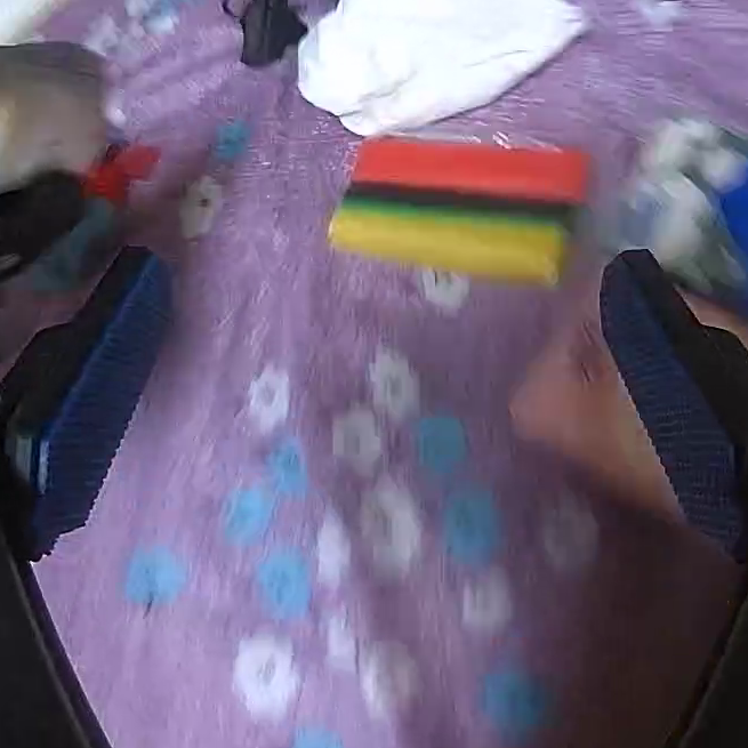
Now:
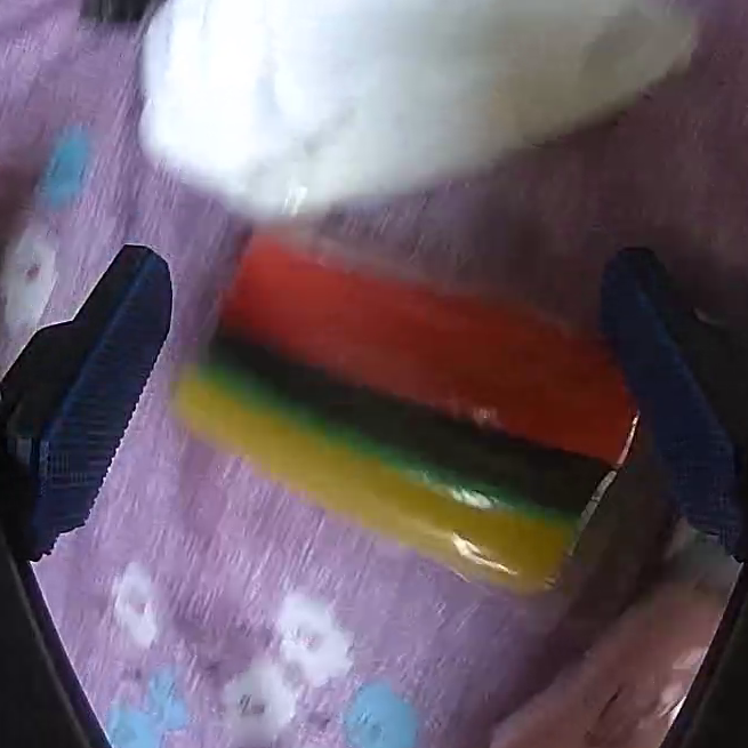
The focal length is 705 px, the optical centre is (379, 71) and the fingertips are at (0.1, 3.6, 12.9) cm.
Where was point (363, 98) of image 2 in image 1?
[425, 64]
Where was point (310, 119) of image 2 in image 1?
[398, 73]
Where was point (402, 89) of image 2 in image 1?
[445, 59]
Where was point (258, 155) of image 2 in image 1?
[369, 95]
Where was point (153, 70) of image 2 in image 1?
[305, 63]
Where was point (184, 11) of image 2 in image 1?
[325, 28]
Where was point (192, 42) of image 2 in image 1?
[332, 42]
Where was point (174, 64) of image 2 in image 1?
[321, 55]
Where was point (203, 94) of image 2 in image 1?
[338, 67]
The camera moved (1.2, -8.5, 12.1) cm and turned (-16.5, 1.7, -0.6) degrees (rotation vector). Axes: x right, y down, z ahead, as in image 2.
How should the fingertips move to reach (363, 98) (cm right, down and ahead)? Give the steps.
Same point in image 1: (425, 64)
Lens distortion: small
Corrected for the turn = (425, 64) rotated by (16.5, -1.7, 0.6) degrees = (407, -145)
Parallax in y = -145 − 98 = -243 px
Pixels from centre = -145 − 71 = -216 px
Depth = (focal length × move down − pixels from centre × move ahead) ÷ parallax = (705 × (-8.5) − (-216) × 12.1) ÷ (-243) = (-5992.5 − (-2613.6)) ÷ (-243) = -3378.9 ÷ (-243) = 13.9 cm
Right of the camera = (x − centre x) × depth ÷ focal length = (363 − 379) × 13.9 ÷ 705 = -0.3 cm
Down from the camera = (y − centre y) × depth ÷ focal length = (98 − 71) × 13.9 ÷ 705 = 0.5 cm
Offset = (right, down, depth) − fingertips = (-0.3, 0.5, 13.9) − (0.1, 3.6, 12.9) = (-0.4, -3.1, 1.0) cm
If I closed now, would that point be between the fingertips? no
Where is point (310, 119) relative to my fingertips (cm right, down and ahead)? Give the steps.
Same point in image 1: (398, 73)
Lens distortion: small
Corrected for the turn = (398, 73) rotated by (16.5, -1.7, 0.6) degrees = (378, -136)
Parallax in y = -136 − 119 = -255 px
Pixels from centre = -136 − 71 = -207 px
Depth = (focal length × move down − pixels from centre × move ahead) ÷ parallax = (705 × (-8.5) − (-207) × 12.1) ÷ (-255) = (-5992.5 − (-2504.7)) ÷ (-255) = -3487.8 ÷ (-255) = 13.7 cm
Right of the camera = (x − centre x) × depth ÷ focal length = (310 − 379) × 13.7 ÷ 705 = -1.3 cm
Down from the camera = (y − centre y) × depth ÷ focal length = (119 − 71) × 13.7 ÷ 705 = 0.9 cm
Offset = (right, down, depth) − fingertips = (-1.3, 0.9, 13.7) − (0.1, 3.6, 12.9) = (-1.4, -2.7, 0.8) cm
If I closed now, would that point be between the fingertips? no
